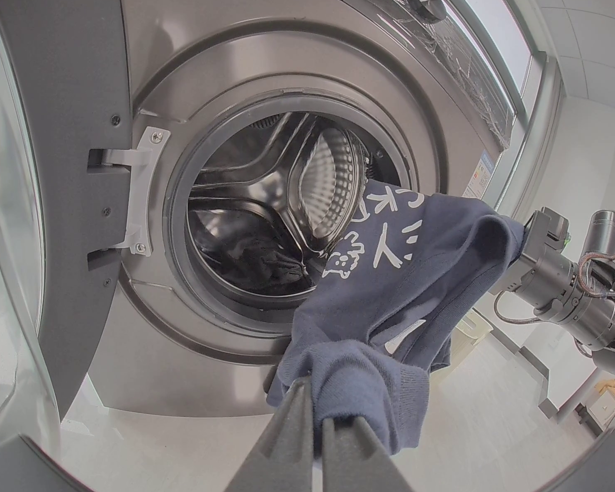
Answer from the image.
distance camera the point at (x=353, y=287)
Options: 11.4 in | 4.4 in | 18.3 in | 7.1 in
7.1 in
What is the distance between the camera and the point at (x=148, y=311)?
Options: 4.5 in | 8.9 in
8.9 in
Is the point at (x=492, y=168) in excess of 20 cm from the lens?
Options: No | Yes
Yes
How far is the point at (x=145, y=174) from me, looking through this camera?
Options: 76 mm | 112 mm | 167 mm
167 mm
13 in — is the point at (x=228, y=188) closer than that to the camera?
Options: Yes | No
No
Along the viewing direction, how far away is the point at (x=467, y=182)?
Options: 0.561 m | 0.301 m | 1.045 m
0.301 m
